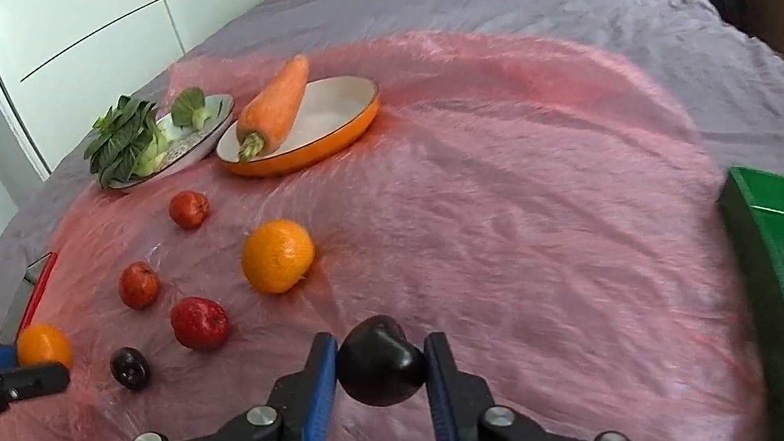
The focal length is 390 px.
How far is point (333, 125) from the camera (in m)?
0.35
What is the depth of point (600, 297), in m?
0.16
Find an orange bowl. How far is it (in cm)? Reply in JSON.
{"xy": [340, 107], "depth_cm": 37.1}
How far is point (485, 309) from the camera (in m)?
0.17
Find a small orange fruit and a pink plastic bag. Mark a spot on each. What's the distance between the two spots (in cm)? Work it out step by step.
Small orange fruit: pixel (277, 254), depth ≈ 20.7 cm
Pink plastic bag: pixel (523, 203), depth ≈ 21.5 cm
Difference across the image ≈ 14.4 cm
Depth difference = 21.5 - 20.7 = 0.8 cm
Straight-line distance = sqrt(difference across the image^2 + depth difference^2) = sqrt(14.4^2 + 0.8^2) = 14.4 cm
